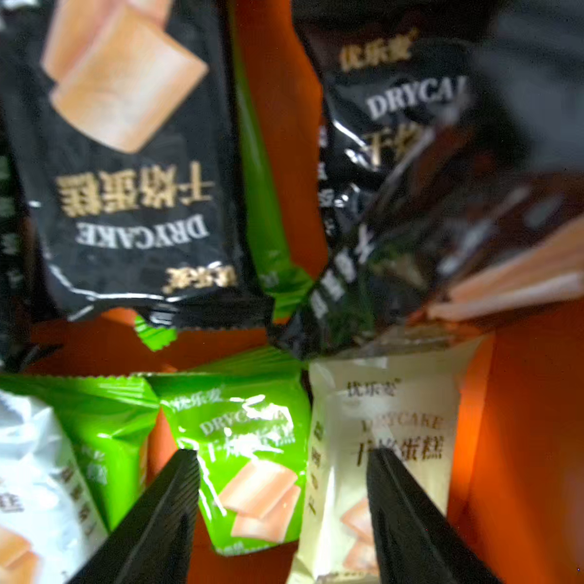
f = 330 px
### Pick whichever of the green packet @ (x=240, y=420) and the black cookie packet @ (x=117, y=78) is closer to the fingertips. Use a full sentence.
Relative to the fingertips, the closer of the green packet @ (x=240, y=420) and the black cookie packet @ (x=117, y=78) is the green packet.

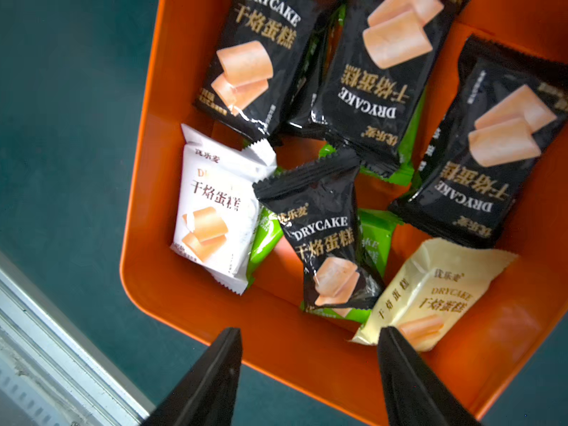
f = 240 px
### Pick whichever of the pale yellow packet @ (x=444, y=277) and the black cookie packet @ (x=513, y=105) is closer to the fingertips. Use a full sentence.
Relative to the fingertips, the closer of the pale yellow packet @ (x=444, y=277) and the black cookie packet @ (x=513, y=105) is the pale yellow packet.

